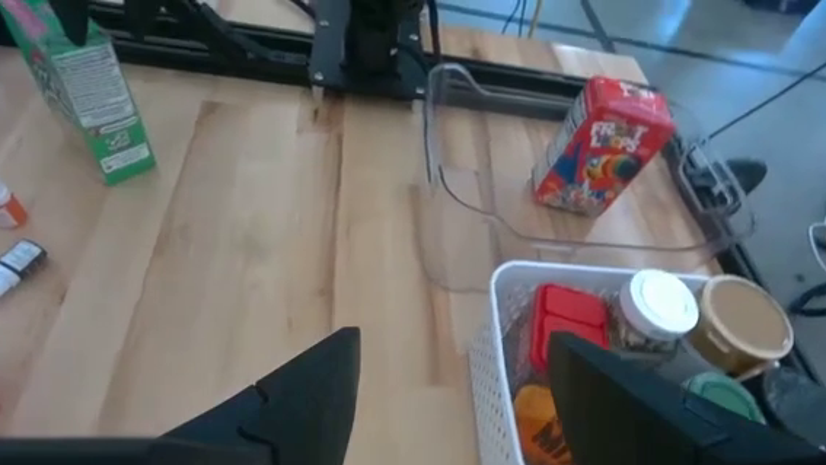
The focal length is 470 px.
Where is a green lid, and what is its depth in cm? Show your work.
Position in the image: (711, 385)
Endpoints: (694, 376), (759, 409)
Size in the image = sqrt((759 - 694)^2 + (409 - 376)^2) = 73 px
True size ≈ 3.7 cm
Depth = focal length * true size / size in the image = 470 * 3.7 / 73 = 23.8 cm
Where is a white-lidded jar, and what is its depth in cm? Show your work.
Position in the image: (657, 303)
Endpoints: (615, 310), (698, 310)
Size in the image = 698 - 615 = 83 px
True size ≈ 4.8 cm
Depth = focal length * true size / size in the image = 470 * 4.8 / 83 = 27.2 cm
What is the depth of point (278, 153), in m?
0.444
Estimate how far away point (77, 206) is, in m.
0.368
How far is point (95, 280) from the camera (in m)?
0.336
